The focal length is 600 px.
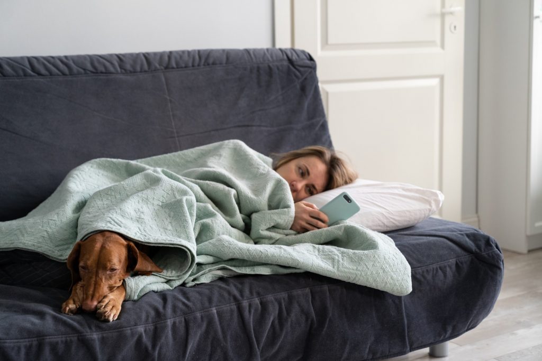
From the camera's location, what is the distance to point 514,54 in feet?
8.95

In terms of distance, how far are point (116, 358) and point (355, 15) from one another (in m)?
1.90

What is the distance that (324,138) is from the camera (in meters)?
2.07

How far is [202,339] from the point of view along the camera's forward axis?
1.21 m

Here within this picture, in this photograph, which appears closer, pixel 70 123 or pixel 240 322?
pixel 240 322

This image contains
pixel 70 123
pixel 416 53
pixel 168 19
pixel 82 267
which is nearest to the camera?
pixel 82 267

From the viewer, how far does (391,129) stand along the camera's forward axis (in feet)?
8.95

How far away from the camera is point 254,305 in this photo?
127 cm

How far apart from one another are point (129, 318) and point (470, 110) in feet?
7.53

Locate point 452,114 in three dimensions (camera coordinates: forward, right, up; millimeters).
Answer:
(2844, 864, 314)

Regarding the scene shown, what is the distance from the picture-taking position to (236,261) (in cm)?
138

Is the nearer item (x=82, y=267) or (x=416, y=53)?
(x=82, y=267)

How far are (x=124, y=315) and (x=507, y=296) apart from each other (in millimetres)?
1623

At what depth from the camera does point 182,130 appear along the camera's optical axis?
1893 mm

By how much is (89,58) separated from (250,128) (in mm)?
547

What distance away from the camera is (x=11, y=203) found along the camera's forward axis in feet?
5.36

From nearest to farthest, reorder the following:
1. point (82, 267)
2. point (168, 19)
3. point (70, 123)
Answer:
1. point (82, 267)
2. point (70, 123)
3. point (168, 19)

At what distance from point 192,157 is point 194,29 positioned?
0.75m

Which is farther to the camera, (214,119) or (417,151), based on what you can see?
(417,151)

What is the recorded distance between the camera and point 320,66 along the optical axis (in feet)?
8.36

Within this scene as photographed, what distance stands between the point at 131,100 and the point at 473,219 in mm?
1946

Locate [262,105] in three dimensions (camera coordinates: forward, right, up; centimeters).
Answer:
(201, -3, 25)

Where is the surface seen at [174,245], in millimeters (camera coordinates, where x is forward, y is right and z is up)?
(1291, -207, -140)
